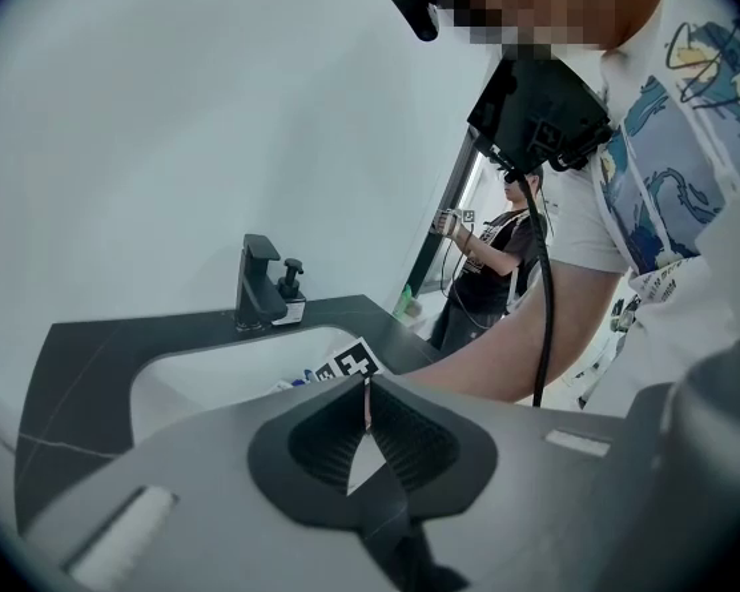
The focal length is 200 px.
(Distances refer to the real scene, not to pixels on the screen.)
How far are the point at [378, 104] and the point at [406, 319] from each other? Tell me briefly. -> They're about 117.8 centimeters apart.
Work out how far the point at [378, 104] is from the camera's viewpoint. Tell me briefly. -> About 35.1 centimeters from the camera.
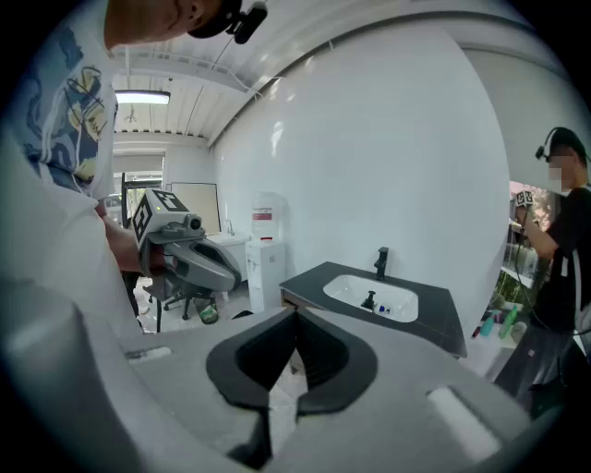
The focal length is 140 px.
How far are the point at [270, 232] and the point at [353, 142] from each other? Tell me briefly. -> They're about 94.1 centimeters apart.
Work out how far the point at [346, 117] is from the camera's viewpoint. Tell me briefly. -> About 75.1 centimeters from the camera.
